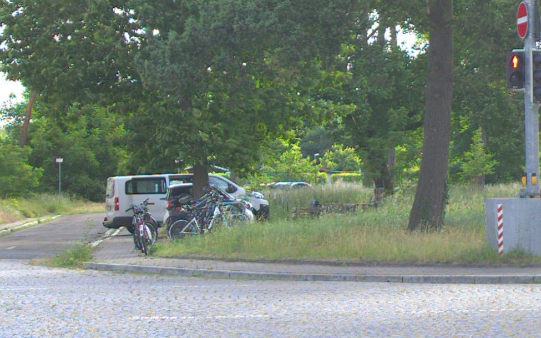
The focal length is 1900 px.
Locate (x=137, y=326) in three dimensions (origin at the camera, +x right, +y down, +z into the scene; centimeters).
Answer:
(-137, 161, 1961)

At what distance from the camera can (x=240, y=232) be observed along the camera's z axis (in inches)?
1483

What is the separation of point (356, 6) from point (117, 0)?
14192 millimetres

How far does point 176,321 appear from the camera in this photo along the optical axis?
20433 millimetres

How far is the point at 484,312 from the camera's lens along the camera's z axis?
68.8 feet

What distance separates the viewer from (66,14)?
51.6m

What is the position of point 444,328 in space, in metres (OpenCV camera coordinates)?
(1.73, 1.58, 18.84)

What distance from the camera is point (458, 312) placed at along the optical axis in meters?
20.8

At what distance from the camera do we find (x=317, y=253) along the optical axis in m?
33.3

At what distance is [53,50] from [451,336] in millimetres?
35660

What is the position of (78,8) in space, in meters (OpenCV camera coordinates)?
(-5.14, -4.26, 51.06)

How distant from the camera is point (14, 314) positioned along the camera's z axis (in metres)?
21.4

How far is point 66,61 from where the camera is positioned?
163ft

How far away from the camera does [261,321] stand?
2024 centimetres

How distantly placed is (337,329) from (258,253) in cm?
1552

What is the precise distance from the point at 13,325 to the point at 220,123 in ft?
101
